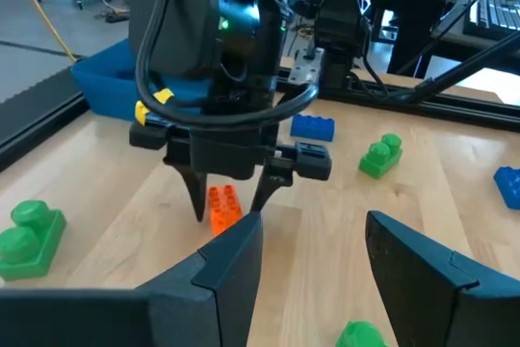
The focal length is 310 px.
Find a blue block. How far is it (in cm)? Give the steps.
Pixel: (315, 128)
Edges: (292, 125), (334, 130)
Apparent span = √((334 − 292)² + (130 − 125)²) = 42 px
Actual span ≈ 6.2 cm
Distance = focal length × actual span / apparent span = 310 × 6.2 / 42 = 45.8 cm
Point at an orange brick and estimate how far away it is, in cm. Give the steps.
Pixel: (225, 213)
Edges: (209, 212), (241, 209)
Apparent span = √((241 − 209)² + (212 − 209)²) = 32 px
Actual span ≈ 3.2 cm
Distance = focal length × actual span / apparent span = 310 × 3.2 / 32 = 31.0 cm
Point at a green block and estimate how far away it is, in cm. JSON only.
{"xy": [26, 244], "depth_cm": 25.3}
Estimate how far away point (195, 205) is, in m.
0.314
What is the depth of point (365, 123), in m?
0.517
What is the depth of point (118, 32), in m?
3.106
